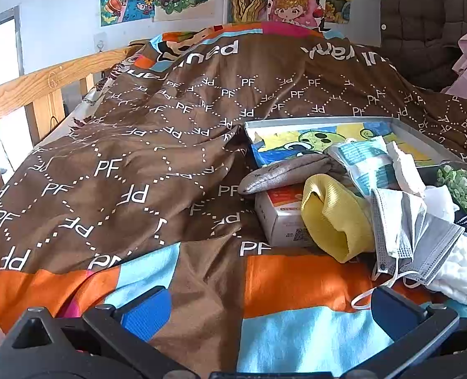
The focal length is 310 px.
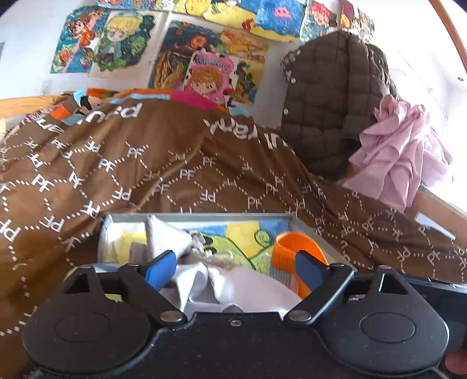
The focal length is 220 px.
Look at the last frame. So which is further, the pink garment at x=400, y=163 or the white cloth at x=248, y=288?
The pink garment is the more distant one.
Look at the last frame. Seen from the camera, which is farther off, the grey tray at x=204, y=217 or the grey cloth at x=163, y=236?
The grey tray is the more distant one.
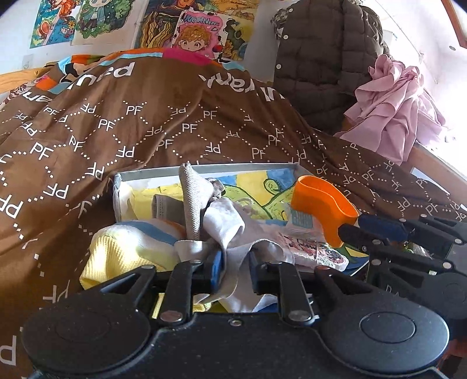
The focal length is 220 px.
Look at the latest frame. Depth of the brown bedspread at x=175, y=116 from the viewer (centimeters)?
I'd estimate 41.5 cm.
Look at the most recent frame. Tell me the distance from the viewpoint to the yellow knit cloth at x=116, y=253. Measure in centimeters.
I'd estimate 13.3 cm.
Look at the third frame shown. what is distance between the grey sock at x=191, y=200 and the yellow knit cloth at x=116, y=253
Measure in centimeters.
I get 6.8 cm.
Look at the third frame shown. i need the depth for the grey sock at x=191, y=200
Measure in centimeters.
That's 16.1 cm.
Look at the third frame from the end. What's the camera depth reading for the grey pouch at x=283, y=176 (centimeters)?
Somewhere near 33.5 cm.
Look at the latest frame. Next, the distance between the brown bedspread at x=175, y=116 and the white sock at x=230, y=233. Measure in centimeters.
34.7 cm or so.
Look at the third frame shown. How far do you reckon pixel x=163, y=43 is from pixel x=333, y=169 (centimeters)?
approx 87.0 cm
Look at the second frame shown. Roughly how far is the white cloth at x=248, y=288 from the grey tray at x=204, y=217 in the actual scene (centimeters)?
Around 19.7 cm, point to point.
